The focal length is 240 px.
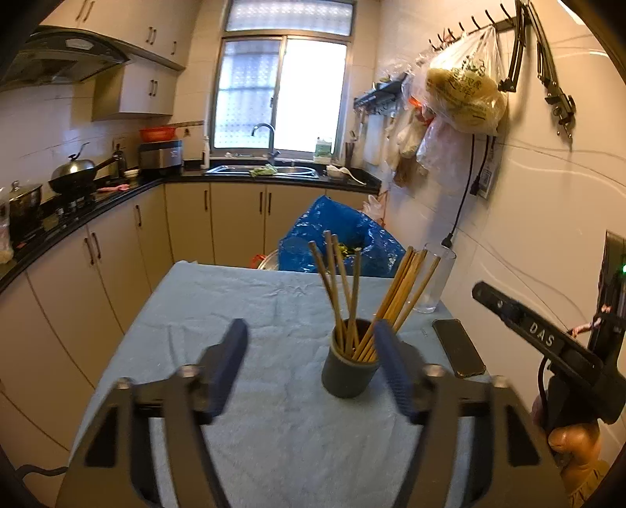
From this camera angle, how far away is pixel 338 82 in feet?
5.359

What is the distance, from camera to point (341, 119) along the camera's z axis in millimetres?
1757

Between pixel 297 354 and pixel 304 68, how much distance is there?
2150 millimetres

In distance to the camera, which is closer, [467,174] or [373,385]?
[373,385]

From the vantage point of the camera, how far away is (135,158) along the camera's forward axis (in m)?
1.418

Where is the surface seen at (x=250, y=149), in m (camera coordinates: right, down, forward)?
(-0.531, -0.969, 1.886)

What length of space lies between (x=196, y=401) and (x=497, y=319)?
26.08 inches

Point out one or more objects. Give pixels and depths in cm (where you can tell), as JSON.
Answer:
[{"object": "blue-cloth table", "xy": [254, 304], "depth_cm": 48.7}, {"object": "dark grey cup", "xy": [346, 369], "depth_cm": 28.5}, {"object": "blue plastic bag", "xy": [340, 235]}]

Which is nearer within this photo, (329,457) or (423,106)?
(329,457)

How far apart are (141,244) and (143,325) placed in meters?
1.092

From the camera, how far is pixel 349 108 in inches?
65.77

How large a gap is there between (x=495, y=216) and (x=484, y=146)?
8.41 inches

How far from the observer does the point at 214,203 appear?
1446 mm

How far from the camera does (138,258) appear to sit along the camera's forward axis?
3.809 ft

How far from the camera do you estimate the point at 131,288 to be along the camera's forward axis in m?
1.101

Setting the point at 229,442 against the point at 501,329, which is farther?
the point at 501,329

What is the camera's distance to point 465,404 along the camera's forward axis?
0.061 m

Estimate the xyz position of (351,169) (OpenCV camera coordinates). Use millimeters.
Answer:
(325, -734, 1825)
